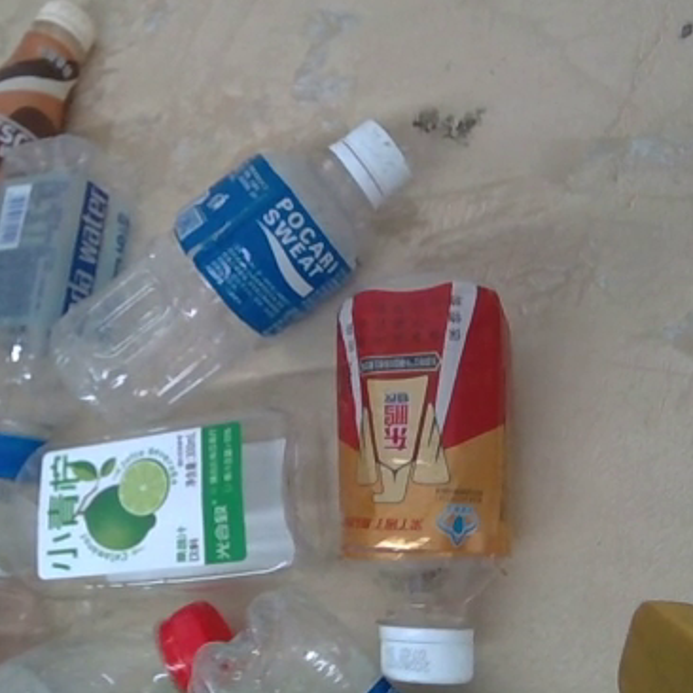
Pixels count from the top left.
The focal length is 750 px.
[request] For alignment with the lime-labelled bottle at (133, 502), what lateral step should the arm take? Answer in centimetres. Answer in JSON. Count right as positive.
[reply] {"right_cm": -6.0}
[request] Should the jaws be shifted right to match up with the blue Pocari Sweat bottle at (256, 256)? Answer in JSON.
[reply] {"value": false}
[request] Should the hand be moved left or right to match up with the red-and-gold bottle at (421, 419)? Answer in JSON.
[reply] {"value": "right"}
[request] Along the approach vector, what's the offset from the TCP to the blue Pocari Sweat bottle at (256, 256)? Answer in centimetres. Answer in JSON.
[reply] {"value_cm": 20.1}
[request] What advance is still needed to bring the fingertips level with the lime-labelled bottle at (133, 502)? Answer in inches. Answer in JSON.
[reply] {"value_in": 6.6}
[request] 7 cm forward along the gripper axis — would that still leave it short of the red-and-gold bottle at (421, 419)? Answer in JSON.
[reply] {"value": true}
